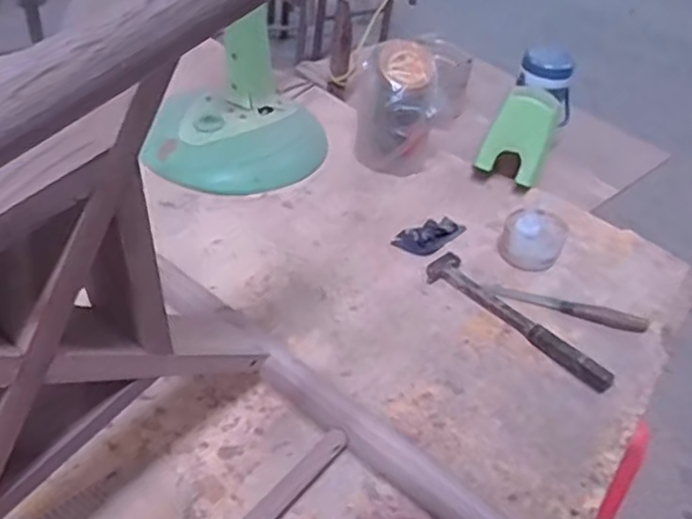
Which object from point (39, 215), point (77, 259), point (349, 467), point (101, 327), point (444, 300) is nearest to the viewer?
point (39, 215)

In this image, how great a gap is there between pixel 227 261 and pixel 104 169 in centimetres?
54.3

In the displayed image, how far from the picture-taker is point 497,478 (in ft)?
2.225

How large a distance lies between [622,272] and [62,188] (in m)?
0.848

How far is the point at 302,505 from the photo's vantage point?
62.5 cm

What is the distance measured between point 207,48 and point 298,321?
29.03 inches

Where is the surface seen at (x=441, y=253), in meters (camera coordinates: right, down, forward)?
(0.138, -0.008, 0.932)

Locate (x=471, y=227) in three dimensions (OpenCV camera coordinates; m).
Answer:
(0.196, -0.050, 1.007)

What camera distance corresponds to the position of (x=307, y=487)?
2.034 ft

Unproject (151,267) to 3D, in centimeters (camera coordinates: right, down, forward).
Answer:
(-12.9, 0.6, 42.8)

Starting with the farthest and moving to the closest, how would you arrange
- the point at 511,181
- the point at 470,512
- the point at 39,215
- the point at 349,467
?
the point at 511,181 > the point at 349,467 > the point at 470,512 > the point at 39,215

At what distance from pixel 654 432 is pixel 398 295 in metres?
1.281

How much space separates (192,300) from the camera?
719mm

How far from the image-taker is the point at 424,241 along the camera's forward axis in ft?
3.123

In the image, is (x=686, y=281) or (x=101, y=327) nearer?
(x=101, y=327)

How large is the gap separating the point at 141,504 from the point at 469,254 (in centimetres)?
55.7

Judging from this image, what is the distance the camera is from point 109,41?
0.168 m

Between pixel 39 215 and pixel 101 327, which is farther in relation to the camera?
pixel 101 327

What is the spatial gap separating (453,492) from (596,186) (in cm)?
87.5

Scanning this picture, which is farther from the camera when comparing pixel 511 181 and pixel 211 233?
pixel 511 181

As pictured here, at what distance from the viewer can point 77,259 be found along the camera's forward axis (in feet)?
1.188

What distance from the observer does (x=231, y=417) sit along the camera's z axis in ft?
2.261

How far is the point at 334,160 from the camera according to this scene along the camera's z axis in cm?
111.3
